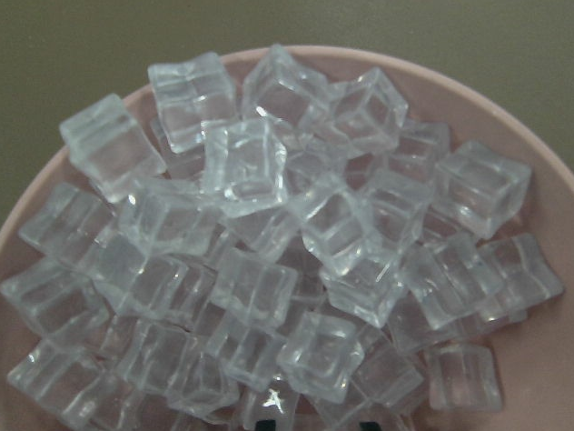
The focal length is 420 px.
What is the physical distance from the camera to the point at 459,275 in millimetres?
143

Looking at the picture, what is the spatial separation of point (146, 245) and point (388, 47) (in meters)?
0.184

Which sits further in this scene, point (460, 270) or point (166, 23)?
point (166, 23)

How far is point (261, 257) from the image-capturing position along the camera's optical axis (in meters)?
0.139

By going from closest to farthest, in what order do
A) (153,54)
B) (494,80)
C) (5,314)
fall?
(5,314) < (494,80) < (153,54)

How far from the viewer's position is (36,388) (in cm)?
13.6

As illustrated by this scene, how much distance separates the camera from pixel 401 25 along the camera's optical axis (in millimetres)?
248

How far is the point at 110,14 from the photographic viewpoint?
26.8 centimetres

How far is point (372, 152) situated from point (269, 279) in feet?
0.183

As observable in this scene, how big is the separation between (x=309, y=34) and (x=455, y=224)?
0.528 feet

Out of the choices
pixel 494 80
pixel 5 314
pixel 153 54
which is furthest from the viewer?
pixel 153 54

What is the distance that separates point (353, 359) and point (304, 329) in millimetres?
19

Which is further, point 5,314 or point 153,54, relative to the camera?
point 153,54

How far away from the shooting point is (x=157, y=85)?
13.5cm

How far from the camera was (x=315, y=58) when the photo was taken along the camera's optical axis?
5.39 inches

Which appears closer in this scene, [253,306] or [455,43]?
[253,306]

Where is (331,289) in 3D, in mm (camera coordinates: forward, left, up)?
(138, -14, -24)

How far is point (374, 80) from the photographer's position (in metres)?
0.139

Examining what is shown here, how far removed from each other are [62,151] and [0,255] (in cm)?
3.8

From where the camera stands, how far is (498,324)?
0.143 metres

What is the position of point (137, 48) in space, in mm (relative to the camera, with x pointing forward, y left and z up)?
(261, 92, 102)

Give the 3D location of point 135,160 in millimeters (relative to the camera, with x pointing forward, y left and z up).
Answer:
(141, 50, 18)
